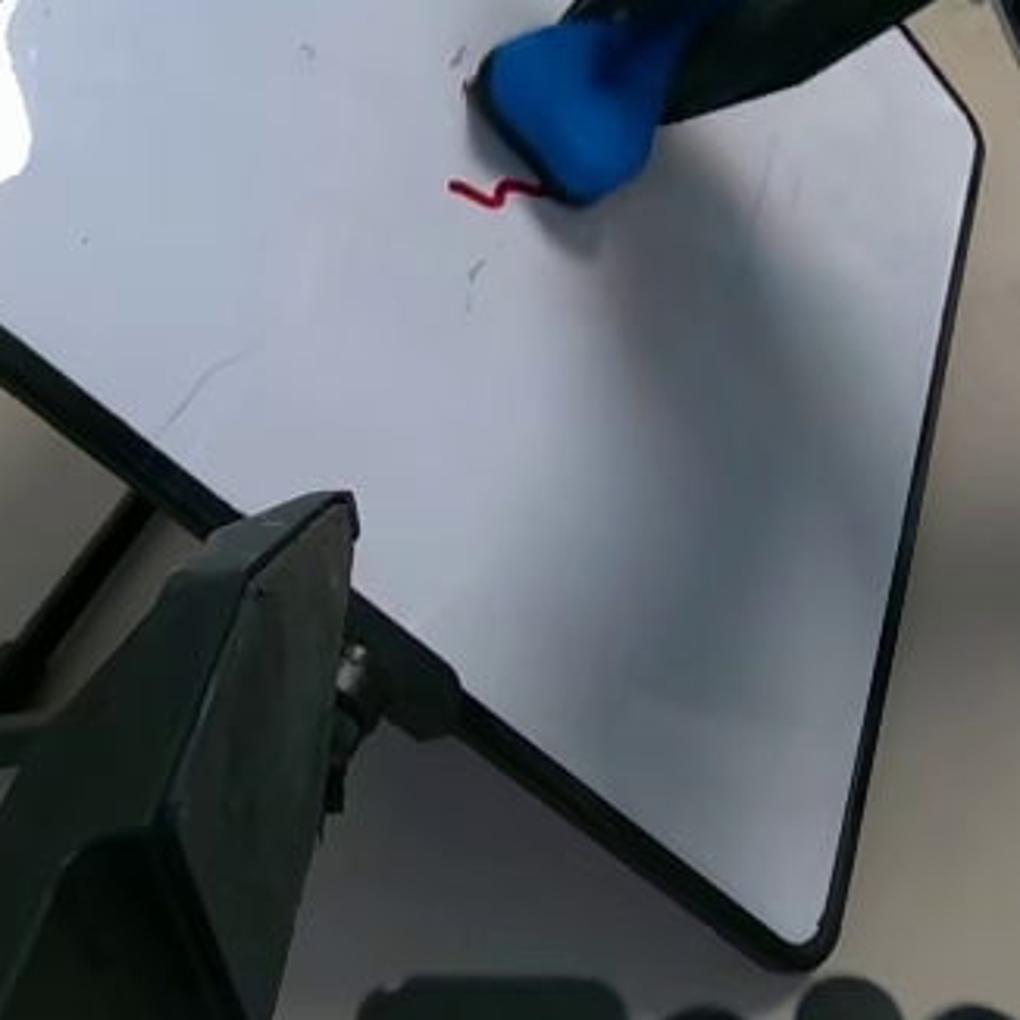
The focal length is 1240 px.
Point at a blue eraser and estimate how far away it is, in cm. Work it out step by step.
Position in the image: (571, 92)
Edges: (602, 20), (644, 168)
Span in pixels = √((644 - 602)² + (168 - 20)²) = 154 px
Physical span ≈ 3.0 cm
Depth = focal length × physical span / span in pixels = 1240 × 3.0 / 154 = 24.2 cm
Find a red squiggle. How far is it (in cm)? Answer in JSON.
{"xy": [508, 186], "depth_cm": 23.5}
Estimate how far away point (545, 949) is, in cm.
21.8
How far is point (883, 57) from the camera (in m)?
0.372
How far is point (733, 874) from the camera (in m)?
0.212
